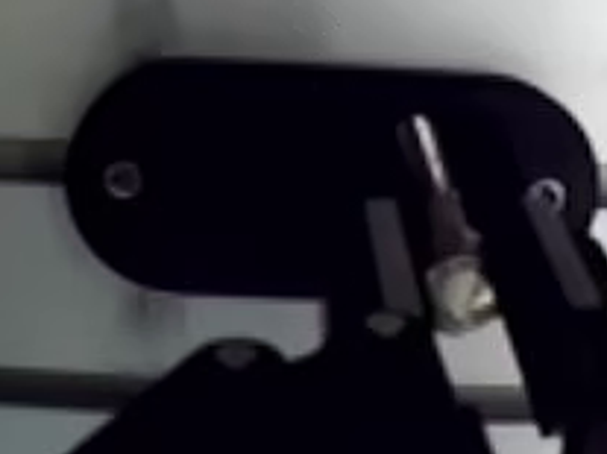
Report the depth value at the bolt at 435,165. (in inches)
About 7.7in.
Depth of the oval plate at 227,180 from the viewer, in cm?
About 21.0cm.
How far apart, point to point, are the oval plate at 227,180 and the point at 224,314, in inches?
About 1.3in.
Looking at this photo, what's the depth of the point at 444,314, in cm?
About 17.4cm.
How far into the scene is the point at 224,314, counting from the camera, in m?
About 0.231m.
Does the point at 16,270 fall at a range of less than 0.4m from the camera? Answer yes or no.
Yes.
